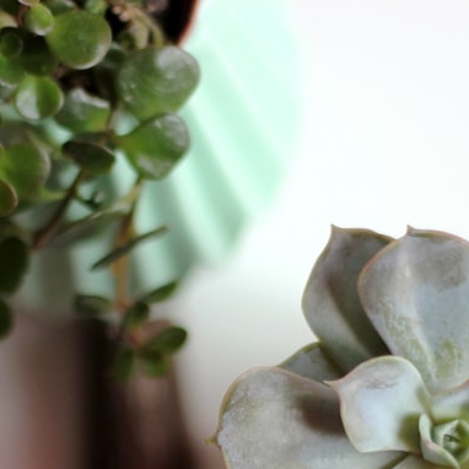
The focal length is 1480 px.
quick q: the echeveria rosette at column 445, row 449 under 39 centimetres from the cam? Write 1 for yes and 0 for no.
1
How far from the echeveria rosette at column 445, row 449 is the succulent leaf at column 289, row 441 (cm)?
About 3.3 centimetres
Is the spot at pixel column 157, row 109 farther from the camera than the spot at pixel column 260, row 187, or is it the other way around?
The spot at pixel column 260, row 187
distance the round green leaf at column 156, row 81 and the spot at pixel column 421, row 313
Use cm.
About 7.9 centimetres
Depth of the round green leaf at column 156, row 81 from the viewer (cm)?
About 33.0 centimetres
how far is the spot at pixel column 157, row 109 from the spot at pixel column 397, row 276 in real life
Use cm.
About 7.0 centimetres
